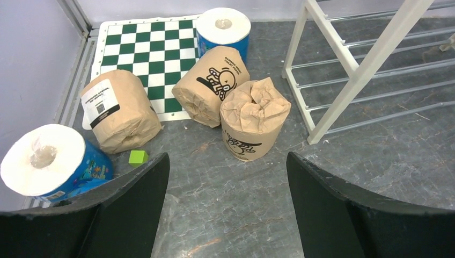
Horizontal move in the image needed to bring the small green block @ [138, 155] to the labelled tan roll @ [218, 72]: right.
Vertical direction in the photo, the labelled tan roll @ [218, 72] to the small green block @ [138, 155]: down.
